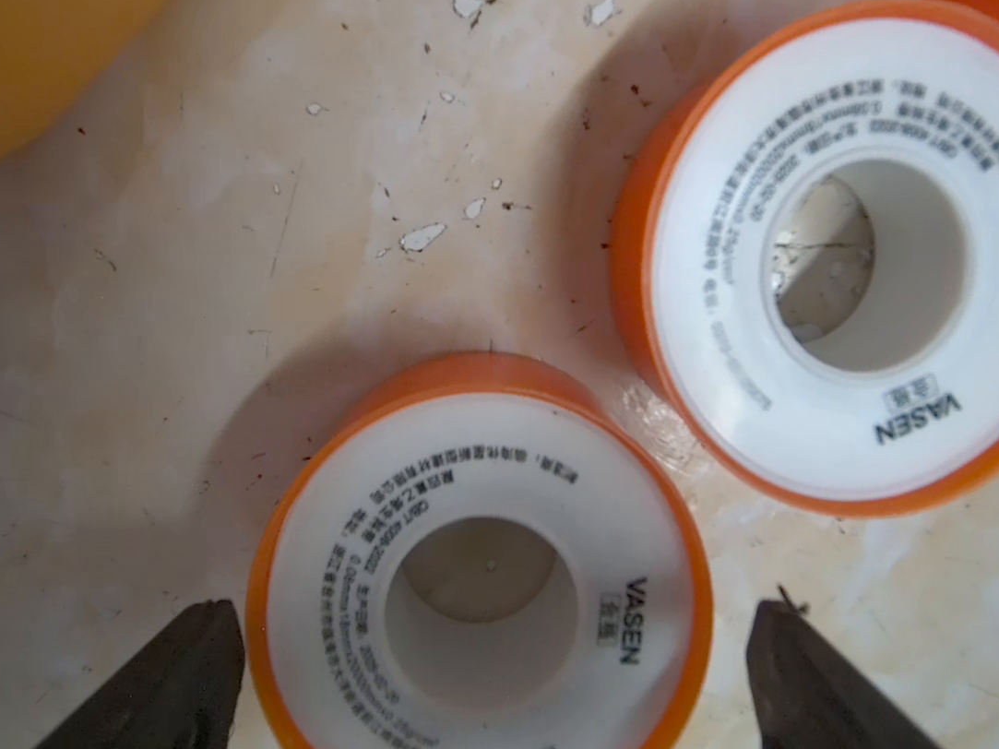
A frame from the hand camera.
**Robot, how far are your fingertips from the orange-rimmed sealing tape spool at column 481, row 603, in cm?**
2.3cm

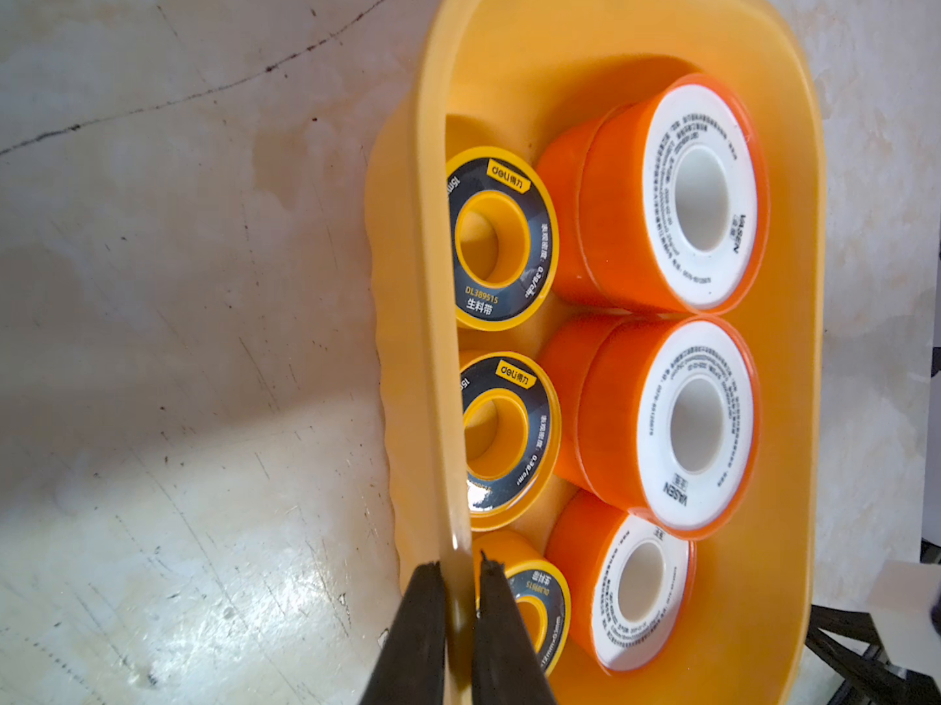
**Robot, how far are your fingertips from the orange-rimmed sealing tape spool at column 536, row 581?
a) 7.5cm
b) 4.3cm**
a

